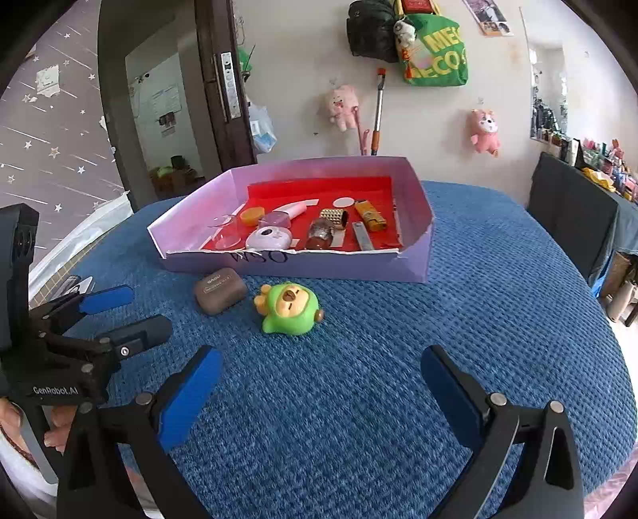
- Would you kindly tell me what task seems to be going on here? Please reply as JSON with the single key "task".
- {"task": "sorting small items between a round table and an open box"}
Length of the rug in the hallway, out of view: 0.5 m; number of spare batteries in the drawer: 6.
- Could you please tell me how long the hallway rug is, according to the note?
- 0.5 m
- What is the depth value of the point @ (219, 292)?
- 208 mm
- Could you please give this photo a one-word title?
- Tidying
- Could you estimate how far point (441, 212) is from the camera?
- 315 mm
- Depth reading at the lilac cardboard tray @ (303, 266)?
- 220 mm
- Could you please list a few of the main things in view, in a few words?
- Round table, blue cloth, purple box, green toy, brown case, black grippers
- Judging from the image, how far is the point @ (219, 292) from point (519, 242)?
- 363 mm
